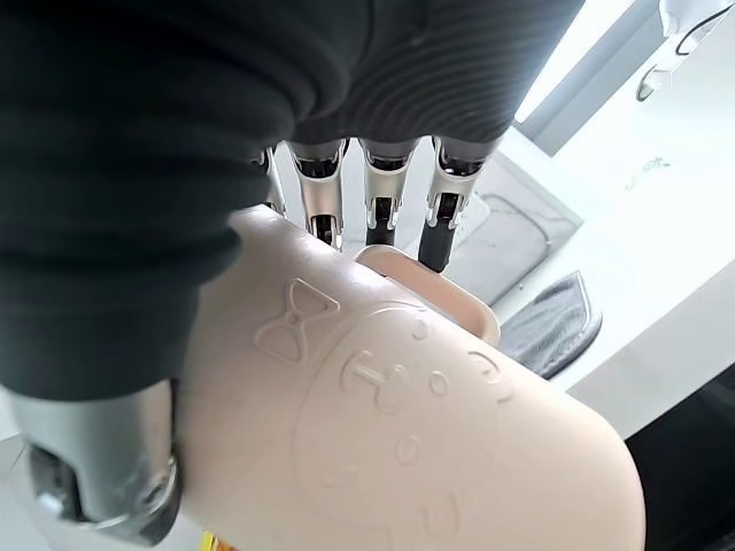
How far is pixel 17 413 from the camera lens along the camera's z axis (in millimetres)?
61

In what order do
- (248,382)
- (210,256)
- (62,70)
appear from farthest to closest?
(248,382), (210,256), (62,70)

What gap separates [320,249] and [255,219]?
1.9 cm

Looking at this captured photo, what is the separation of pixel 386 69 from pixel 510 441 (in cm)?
8.5

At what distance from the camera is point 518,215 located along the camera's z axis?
73.1 cm

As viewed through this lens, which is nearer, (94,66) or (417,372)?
(94,66)

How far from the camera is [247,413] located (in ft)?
0.274

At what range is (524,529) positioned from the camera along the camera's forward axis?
0.262 feet

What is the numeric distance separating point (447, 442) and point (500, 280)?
2.402 feet

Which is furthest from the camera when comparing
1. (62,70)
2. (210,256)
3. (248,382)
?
(248,382)

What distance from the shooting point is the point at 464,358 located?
0.313ft

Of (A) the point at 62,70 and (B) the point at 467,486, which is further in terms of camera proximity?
(B) the point at 467,486

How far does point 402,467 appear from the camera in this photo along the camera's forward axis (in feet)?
0.272

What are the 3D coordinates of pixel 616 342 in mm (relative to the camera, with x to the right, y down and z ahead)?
(163, 29, 225)

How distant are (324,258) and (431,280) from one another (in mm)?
61

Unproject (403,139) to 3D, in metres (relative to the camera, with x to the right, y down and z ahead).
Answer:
(0.013, -0.040, 0.092)

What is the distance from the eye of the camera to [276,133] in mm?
62

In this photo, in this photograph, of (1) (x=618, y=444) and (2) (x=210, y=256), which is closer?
(2) (x=210, y=256)

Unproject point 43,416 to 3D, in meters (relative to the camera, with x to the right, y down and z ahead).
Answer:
(-0.051, 0.020, 0.061)

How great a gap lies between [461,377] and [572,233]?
71.0 cm

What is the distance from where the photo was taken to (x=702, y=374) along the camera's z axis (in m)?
0.231

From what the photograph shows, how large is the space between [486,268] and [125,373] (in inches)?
30.45

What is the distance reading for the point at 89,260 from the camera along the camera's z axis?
0.165ft
